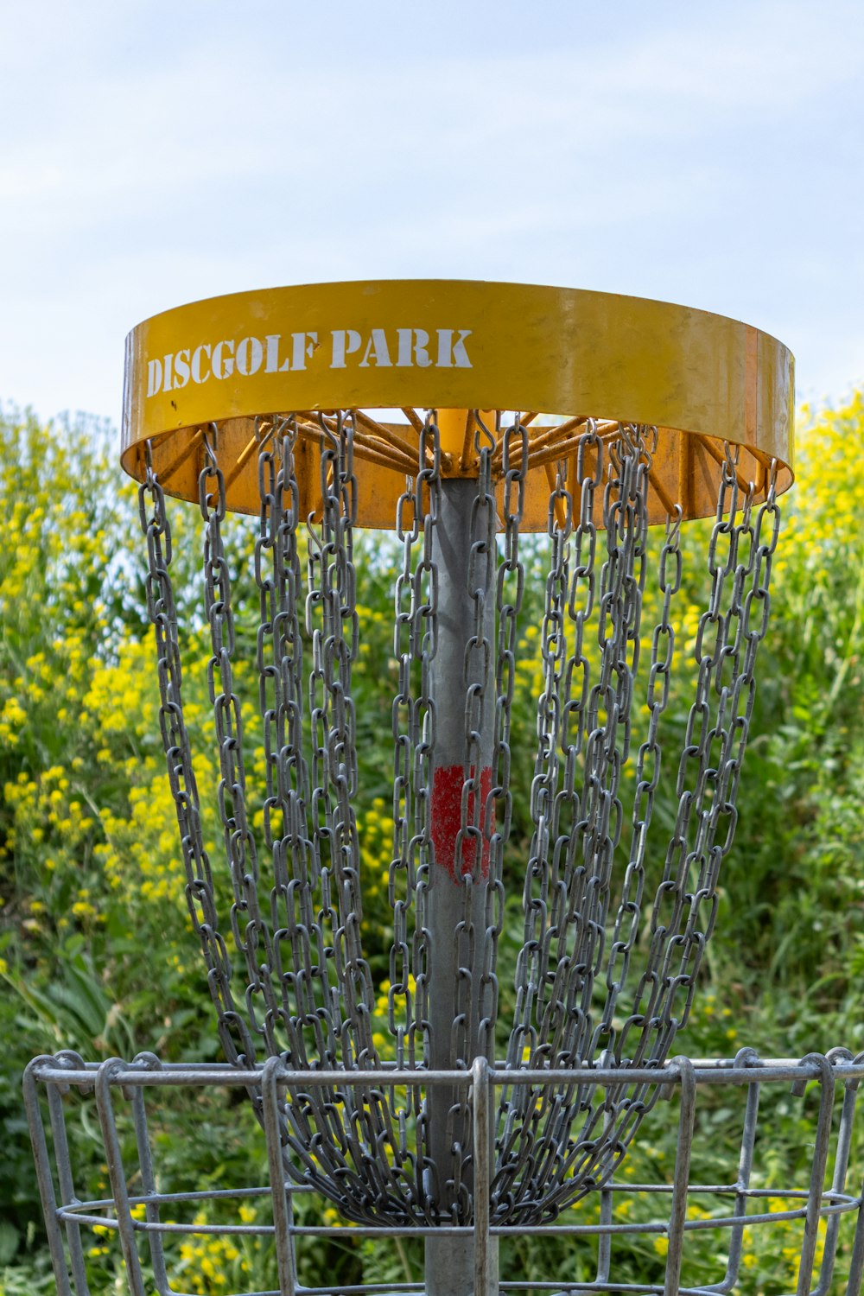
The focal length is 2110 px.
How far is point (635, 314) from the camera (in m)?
1.695
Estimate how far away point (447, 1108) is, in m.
1.847
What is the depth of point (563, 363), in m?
1.670
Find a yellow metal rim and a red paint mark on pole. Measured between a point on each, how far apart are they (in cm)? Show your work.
Yellow metal rim: at (457, 373), depth ≈ 166.3 cm
Red paint mark on pole: at (454, 821), depth ≈ 185.5 cm
Gap in the image plane ≈ 36.7 cm
Depth gap = 185.5 − 166.3 = 19.2 cm
Total distance = √(gap in the image plane² + depth gap²) = √(36.7² + 19.2²) = 41.4 cm
